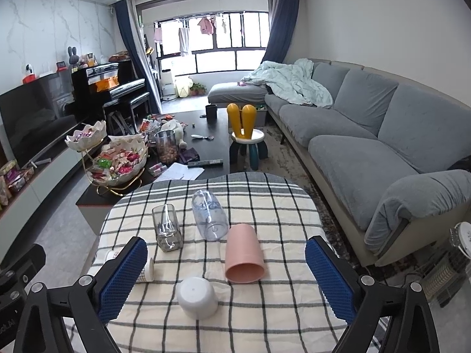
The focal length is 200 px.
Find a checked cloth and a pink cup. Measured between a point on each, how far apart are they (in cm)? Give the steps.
Checked cloth: at (276, 327), depth: about 27.1 cm
Pink cup: at (243, 255), depth: about 33.0 cm
Difference across the image: about 13.5 cm
Depth difference = 33.0 - 27.1 = 5.9 cm
Total distance = sqrt(difference across the image^2 + depth difference^2) = sqrt(13.5^2 + 5.9^2) = 14.7 cm
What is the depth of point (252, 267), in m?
0.356
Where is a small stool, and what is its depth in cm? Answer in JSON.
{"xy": [258, 150], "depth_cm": 165.8}
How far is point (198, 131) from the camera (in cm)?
126.1
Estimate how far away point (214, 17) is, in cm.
305.1
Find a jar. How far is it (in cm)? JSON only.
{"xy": [166, 141], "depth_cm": 87.8}
